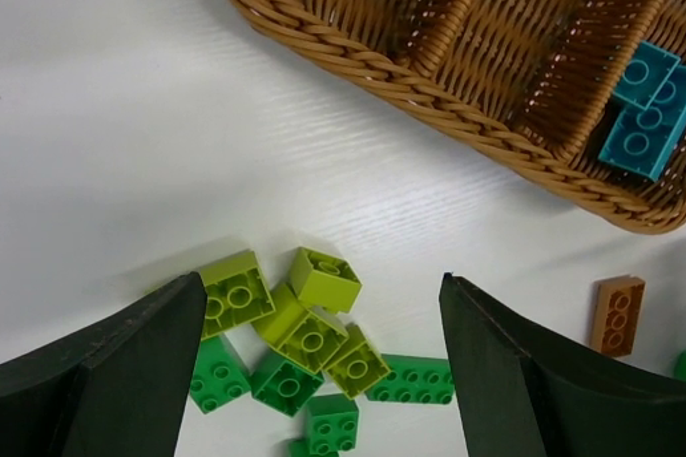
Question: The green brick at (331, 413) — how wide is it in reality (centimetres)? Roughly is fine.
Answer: 3 cm

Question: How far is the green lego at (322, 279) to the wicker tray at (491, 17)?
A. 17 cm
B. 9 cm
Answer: A.

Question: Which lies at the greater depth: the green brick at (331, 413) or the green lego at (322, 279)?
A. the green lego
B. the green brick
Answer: B.

